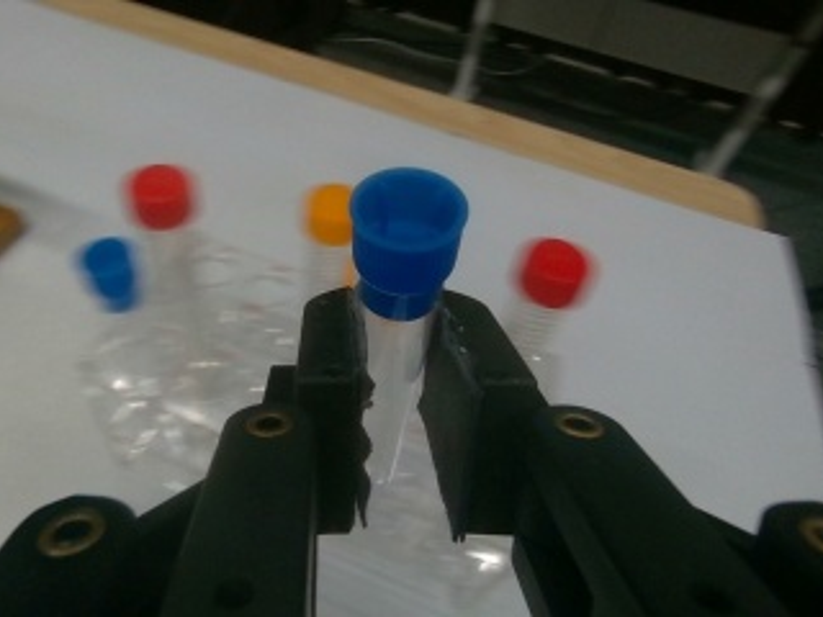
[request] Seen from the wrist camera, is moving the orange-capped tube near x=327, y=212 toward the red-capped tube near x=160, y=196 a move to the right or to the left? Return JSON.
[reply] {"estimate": "left"}
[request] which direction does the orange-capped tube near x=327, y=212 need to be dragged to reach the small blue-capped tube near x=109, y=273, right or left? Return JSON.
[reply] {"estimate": "left"}
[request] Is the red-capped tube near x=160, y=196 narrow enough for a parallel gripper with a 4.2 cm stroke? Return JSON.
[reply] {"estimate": true}
